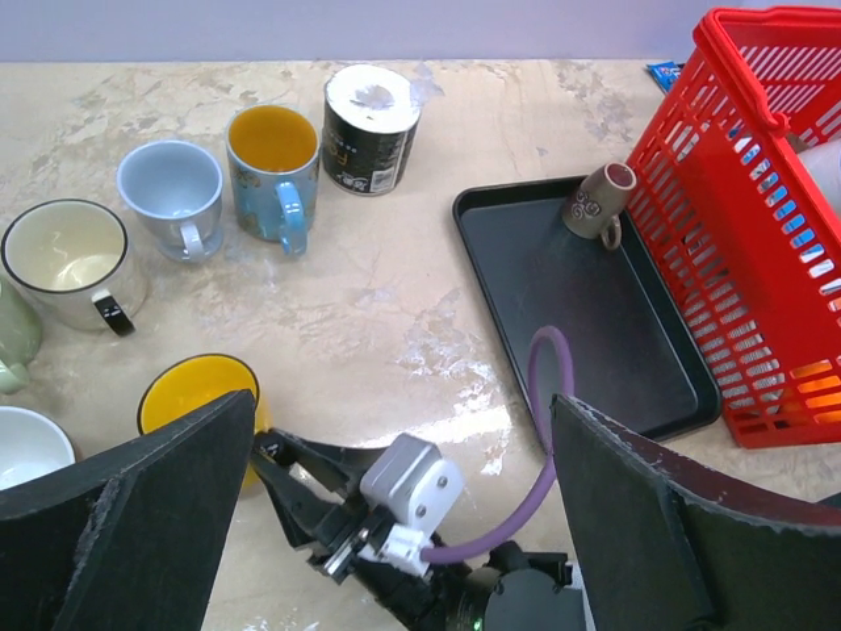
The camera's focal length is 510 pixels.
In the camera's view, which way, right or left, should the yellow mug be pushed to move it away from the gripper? left
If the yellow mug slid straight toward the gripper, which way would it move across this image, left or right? right
